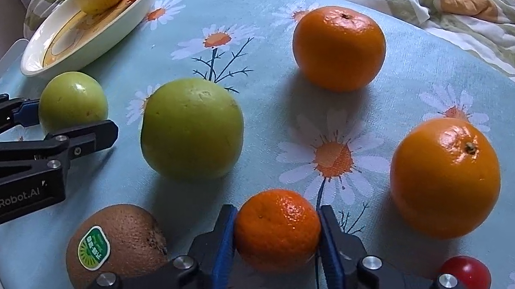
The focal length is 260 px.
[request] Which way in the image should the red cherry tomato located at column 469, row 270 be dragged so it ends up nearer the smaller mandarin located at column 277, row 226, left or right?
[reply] left
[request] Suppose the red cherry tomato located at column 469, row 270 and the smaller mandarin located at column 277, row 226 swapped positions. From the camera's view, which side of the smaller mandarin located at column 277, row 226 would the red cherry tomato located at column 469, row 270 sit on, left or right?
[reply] left
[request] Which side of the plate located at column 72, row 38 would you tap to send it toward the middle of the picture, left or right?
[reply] left
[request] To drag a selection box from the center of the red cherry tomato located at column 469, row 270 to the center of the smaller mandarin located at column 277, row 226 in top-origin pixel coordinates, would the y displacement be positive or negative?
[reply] negative
